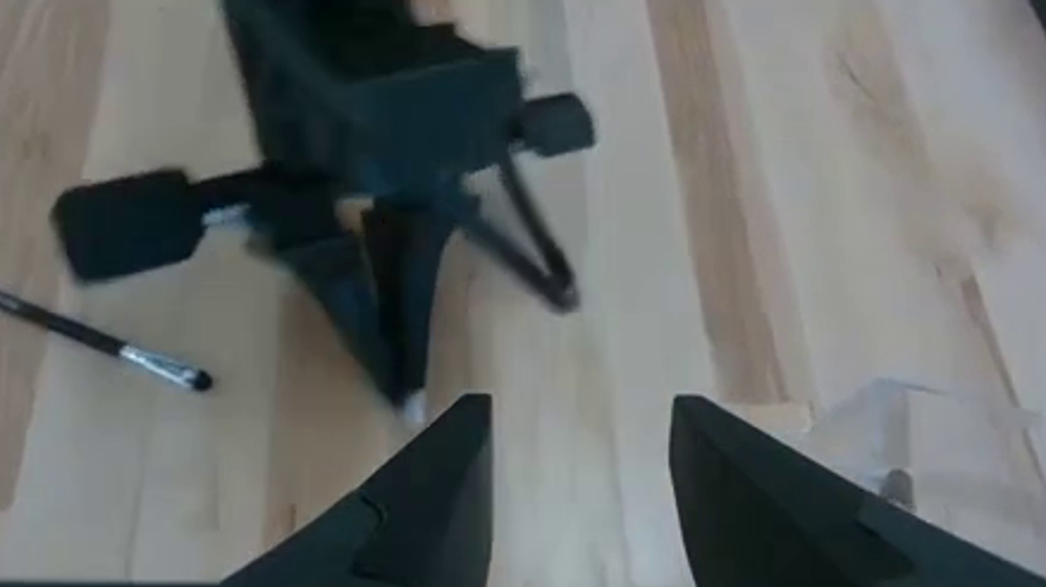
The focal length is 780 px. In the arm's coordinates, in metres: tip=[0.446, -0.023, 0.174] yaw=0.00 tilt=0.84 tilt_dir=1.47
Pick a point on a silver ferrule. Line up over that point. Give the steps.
Silver ferrule: at (168, 368)
Spot straight below the gripper: (480, 579)
Error right in the picture ~ -0.120 m
Error up in the picture ~ 0.073 m
Picture right, in the arm's axes = (cos(yaw), sin(yaw)) = (cos(0.00), sin(0.00)) = (1.000, 0.000)
Picture up, in the arm's axes = (-sin(yaw), cos(yaw)) = (0.000, 1.000)
Move = error right * picture right + error up * picture up = -0.120 * (1.000, 0.000) + 0.073 * (0.000, 1.000) = (-0.120, 0.073) m
Target = tip + move = (0.446, -0.023) + (-0.120, 0.073) = (0.326, 0.050) m
Distance to move = sqrt((-0.120)**2 + 0.073**2) = 0.140 m
Already lined up (within 0.02 m)? 0.140 >= 0.02, so no
